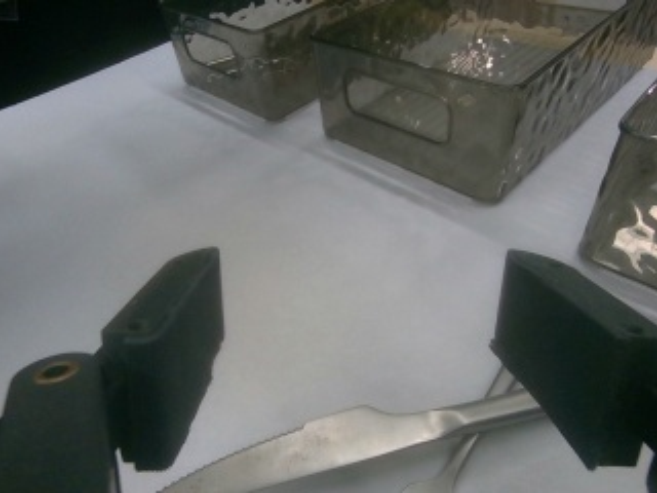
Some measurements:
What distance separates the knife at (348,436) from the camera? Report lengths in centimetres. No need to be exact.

approximately 16 centimetres

